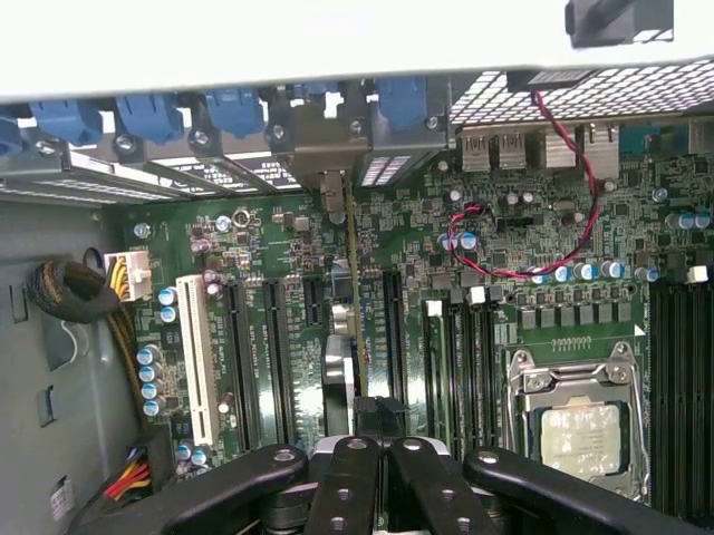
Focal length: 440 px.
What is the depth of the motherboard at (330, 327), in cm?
23.5
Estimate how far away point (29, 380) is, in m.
0.163
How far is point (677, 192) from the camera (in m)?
0.231
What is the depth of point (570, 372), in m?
0.234
